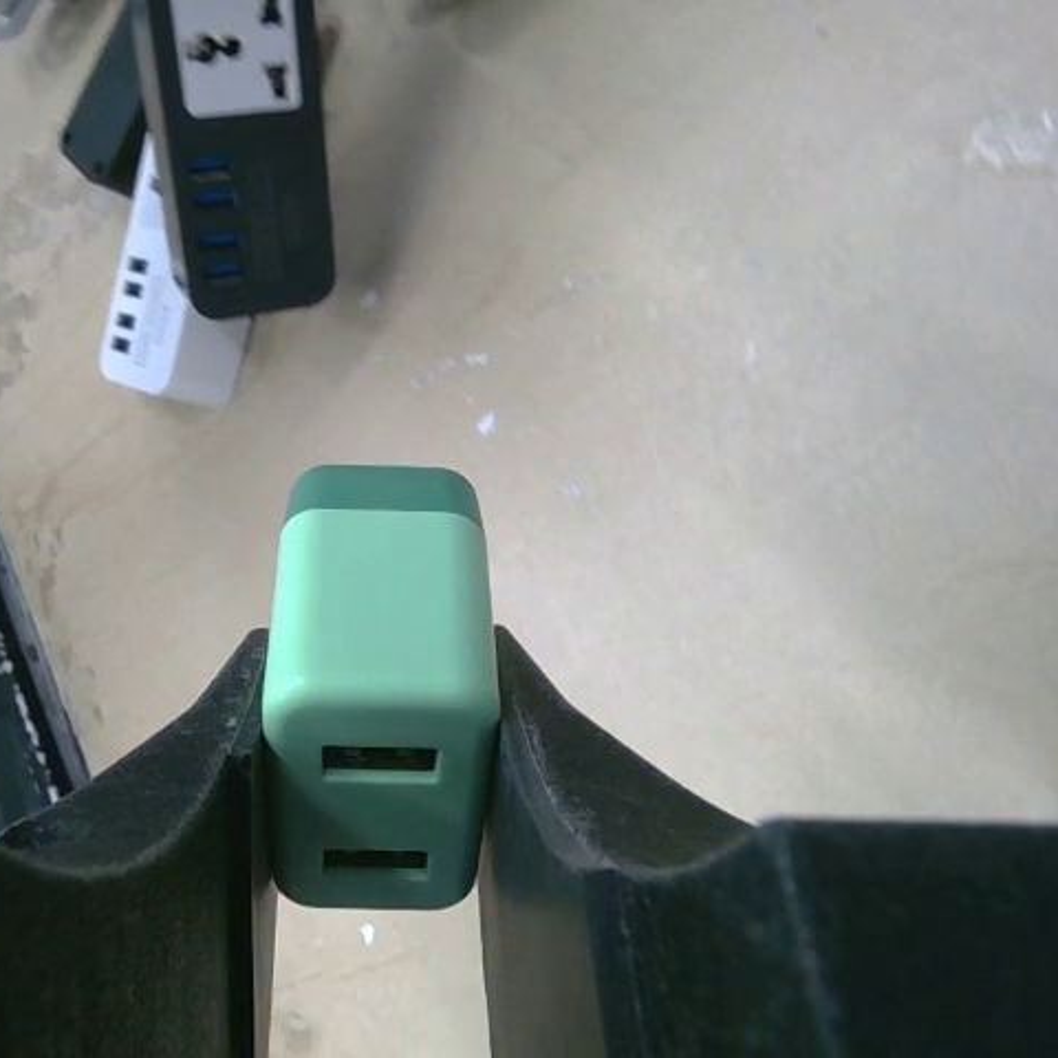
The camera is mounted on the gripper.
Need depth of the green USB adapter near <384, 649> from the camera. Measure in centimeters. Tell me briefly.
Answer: Maybe 10.6 centimetres.
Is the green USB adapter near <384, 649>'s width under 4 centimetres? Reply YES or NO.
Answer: YES.
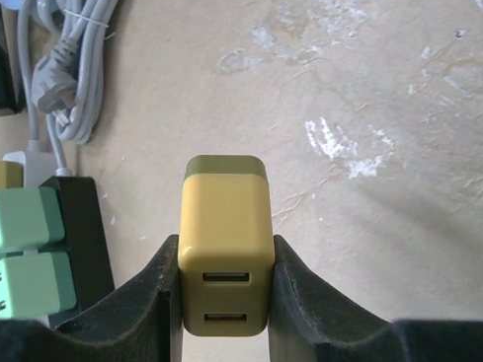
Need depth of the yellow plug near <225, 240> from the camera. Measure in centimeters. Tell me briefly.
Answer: Maybe 11.1 centimetres.
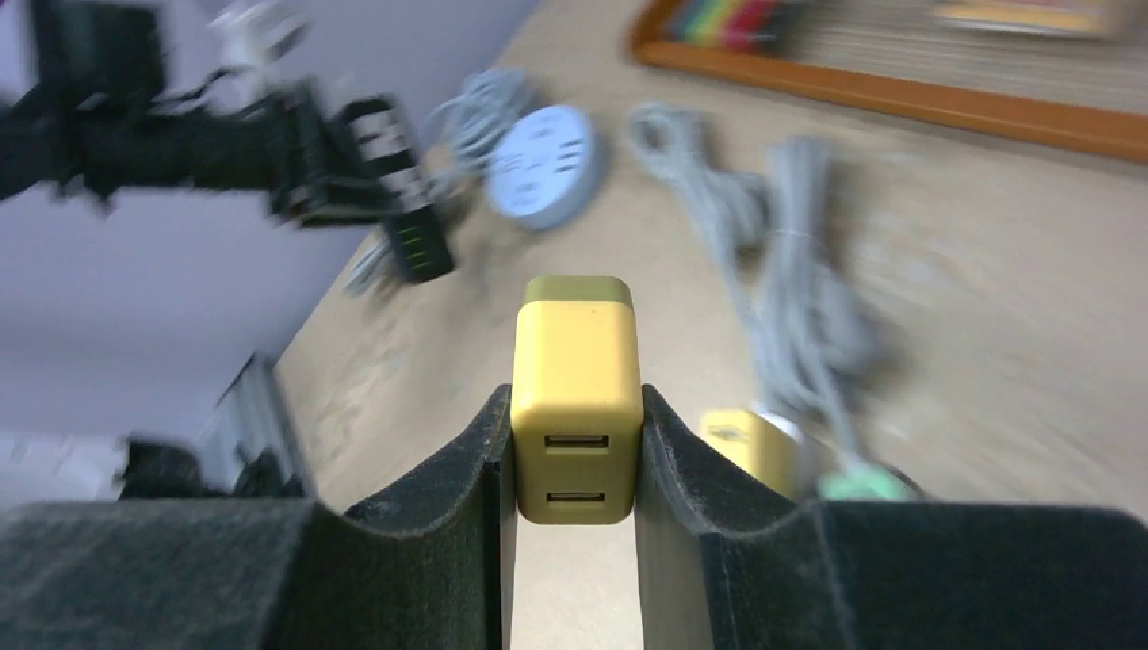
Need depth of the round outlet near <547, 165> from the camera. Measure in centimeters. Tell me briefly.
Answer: Maybe 50.9 centimetres.
